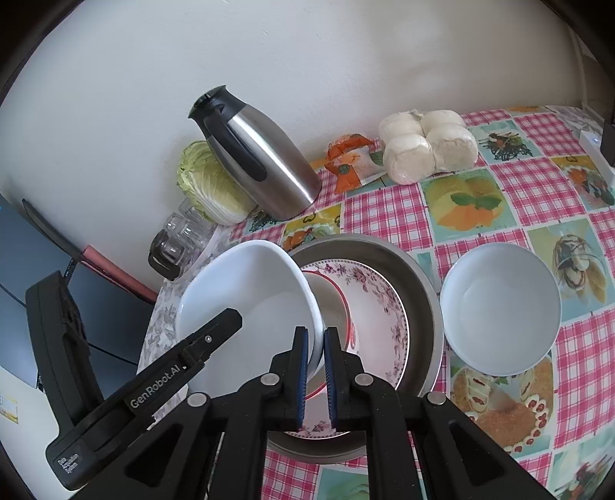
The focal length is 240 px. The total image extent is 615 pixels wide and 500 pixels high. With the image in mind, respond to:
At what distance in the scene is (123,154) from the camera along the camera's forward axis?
1.663 feet

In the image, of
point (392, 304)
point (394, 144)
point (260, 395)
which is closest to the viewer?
point (260, 395)

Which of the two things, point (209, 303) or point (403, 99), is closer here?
point (209, 303)

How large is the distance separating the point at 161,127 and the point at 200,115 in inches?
12.56

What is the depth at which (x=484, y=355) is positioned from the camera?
5.98 inches

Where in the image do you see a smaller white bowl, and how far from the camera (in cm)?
[499,307], 16.2 cm

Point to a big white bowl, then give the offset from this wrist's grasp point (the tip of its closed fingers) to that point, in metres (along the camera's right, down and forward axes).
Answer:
(250,292), offset (-0.049, -0.020, 0.049)

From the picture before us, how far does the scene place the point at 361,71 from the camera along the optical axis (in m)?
0.34

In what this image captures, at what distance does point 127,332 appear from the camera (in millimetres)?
1086

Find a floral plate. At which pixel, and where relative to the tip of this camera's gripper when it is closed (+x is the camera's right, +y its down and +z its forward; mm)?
[377,303], offset (63, -5, 93)

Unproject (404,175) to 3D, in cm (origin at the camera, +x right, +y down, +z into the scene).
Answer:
(13.3, -13.7, 30.4)

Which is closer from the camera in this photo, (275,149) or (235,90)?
(275,149)

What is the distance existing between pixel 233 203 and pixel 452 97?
53.3cm

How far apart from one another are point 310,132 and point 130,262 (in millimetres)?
1288

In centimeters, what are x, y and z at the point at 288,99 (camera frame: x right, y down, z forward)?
(-5.0, -36.7, 40.6)

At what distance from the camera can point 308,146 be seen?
508 millimetres

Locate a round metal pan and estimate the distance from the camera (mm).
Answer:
(423, 292), 182 mm

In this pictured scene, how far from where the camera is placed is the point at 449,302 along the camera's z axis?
0.18 meters

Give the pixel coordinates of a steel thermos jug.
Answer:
(265, 162)

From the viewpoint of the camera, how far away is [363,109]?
410 mm

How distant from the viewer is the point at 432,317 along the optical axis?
167mm

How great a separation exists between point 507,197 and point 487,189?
3.1 cm
